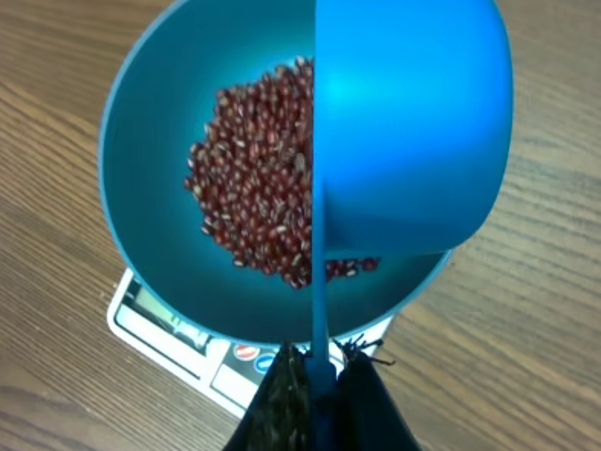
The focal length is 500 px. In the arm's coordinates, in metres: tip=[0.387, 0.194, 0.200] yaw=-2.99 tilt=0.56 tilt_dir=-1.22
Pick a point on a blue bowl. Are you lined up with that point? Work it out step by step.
Blue bowl: at (234, 29)
Where the gripper would land: (370, 311)
Gap right in the image: about -0.071 m
Gap up in the image: about 0.136 m
Image right, in the arm's axes = (cos(yaw), sin(yaw)) = (cos(-2.99), sin(-2.99)) = (-0.989, -0.151)
Image up, in the arm's axes = (-sin(yaw), cos(yaw)) = (0.151, -0.989)
Move = gap right * image right + gap up * image up = -0.071 * (-0.989, -0.151) + 0.136 * (0.151, -0.989) = (0.091, -0.124) m
Goal = tip + move = (0.387, 0.194) + (0.091, -0.124) = (0.478, 0.070) m
Length of the move = sqrt(0.091^2 + (-0.124)^2) = 0.154 m
Lined up (within 0.02 m)? 0.154 >= 0.02, so no
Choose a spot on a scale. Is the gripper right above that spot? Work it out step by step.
Scale: at (220, 366)
Where the gripper would land: (370, 311)
Gap right in the image: about -0.093 m
Gap up in the image: about -0.044 m
Image right, in the arm's axes = (cos(yaw), sin(yaw)) = (cos(-2.99), sin(-2.99)) = (-0.989, -0.151)
Image up, in the arm's axes = (-sin(yaw), cos(yaw)) = (0.151, -0.989)
Move = gap right * image right + gap up * image up = -0.093 * (-0.989, -0.151) + (-0.044) * (0.151, -0.989) = (0.085, 0.058) m
Goal = tip + move = (0.387, 0.194) + (0.085, 0.058) = (0.472, 0.252) m
Length of the move = sqrt(0.085^2 + 0.058^2) = 0.103 m
Lined up (within 0.02 m)? 0.103 >= 0.02, so no
